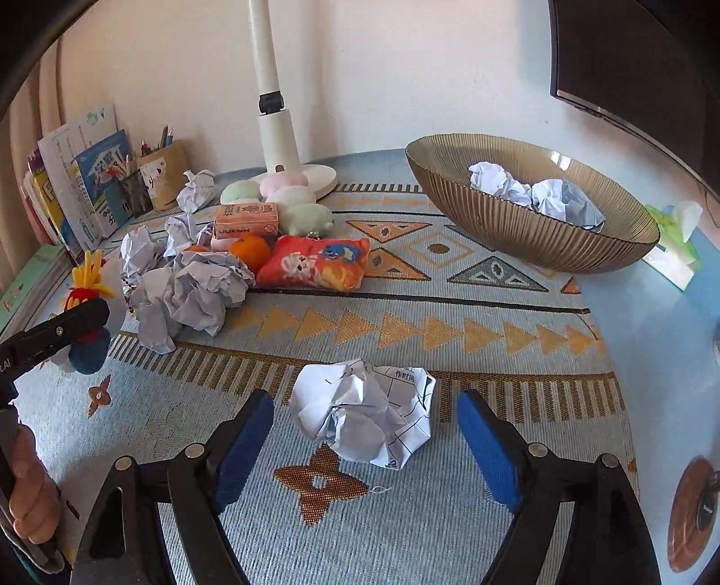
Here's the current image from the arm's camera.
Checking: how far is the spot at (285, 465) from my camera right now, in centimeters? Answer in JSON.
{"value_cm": 11.9}
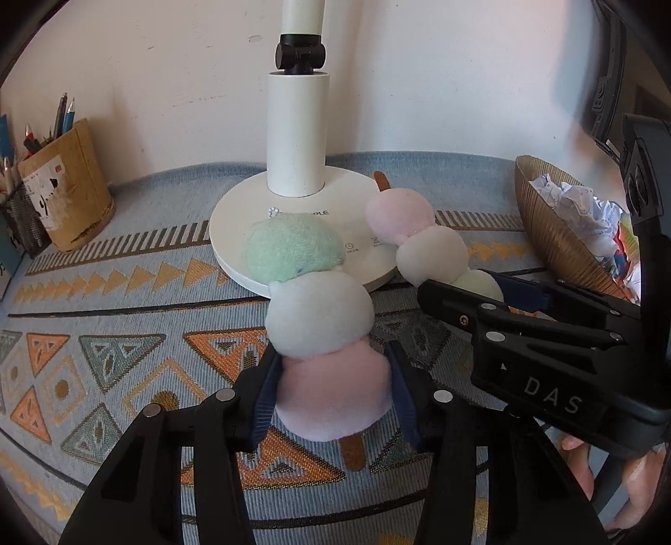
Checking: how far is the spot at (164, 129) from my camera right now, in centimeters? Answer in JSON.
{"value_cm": 19.0}
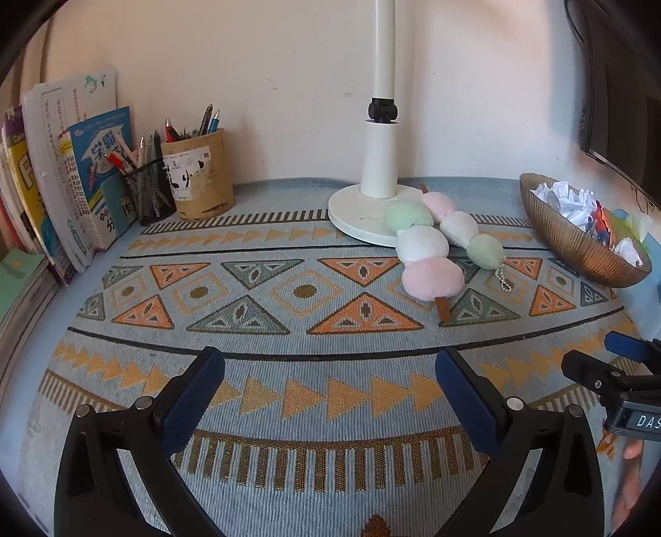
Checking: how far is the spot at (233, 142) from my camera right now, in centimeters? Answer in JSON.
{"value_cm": 33.7}
